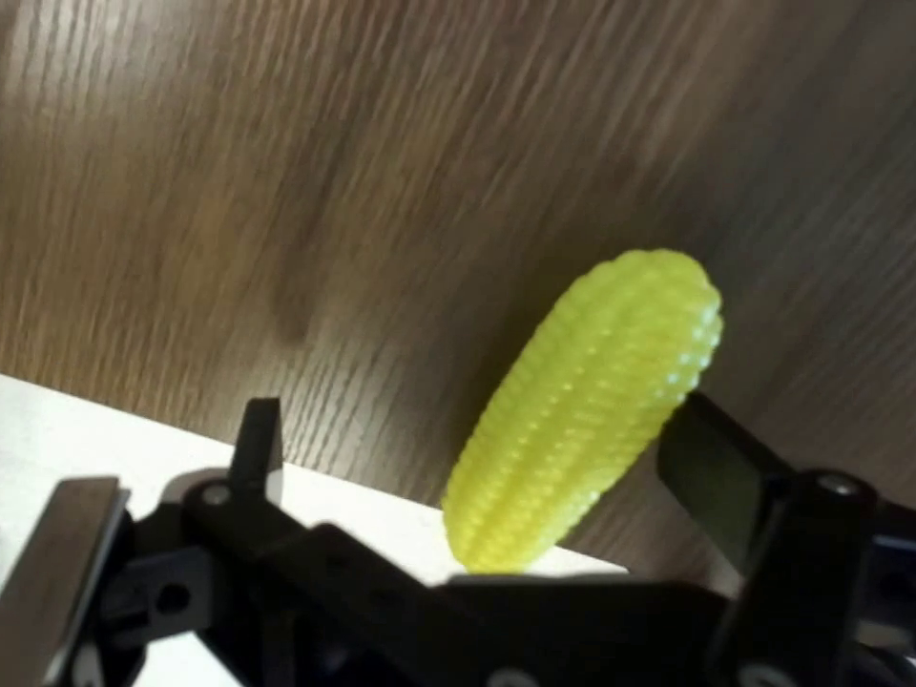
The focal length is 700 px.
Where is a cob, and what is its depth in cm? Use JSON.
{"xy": [582, 411], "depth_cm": 14.7}
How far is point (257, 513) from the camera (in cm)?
10.9
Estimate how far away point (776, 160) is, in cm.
14.2
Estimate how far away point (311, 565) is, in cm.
8.9
